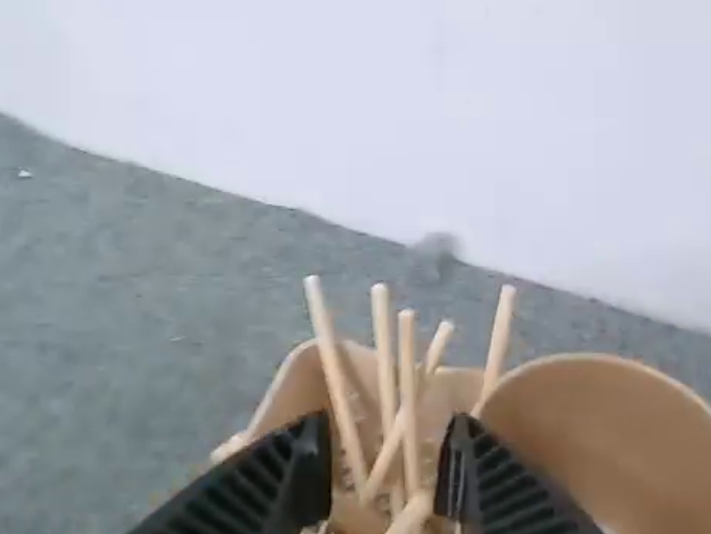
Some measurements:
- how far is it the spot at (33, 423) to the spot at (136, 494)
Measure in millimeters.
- 89 millimeters
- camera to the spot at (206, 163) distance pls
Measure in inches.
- 23.3 inches
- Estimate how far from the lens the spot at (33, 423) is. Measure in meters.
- 0.423 meters
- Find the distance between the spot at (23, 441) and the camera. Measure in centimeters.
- 41.4 centimeters
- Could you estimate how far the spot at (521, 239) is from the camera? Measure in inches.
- 19.3 inches
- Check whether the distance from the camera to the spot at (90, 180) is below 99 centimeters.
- yes
